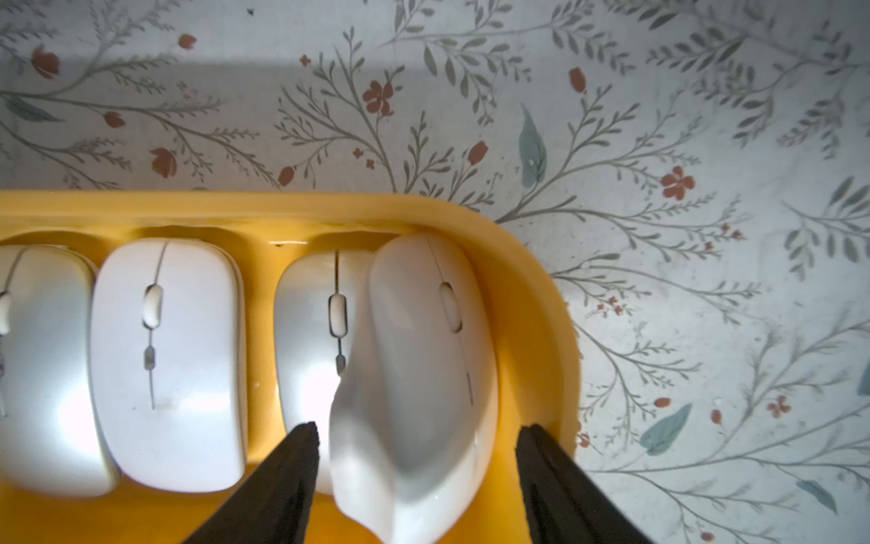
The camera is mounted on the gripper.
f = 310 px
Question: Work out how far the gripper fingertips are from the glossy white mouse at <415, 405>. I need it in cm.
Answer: 1.0

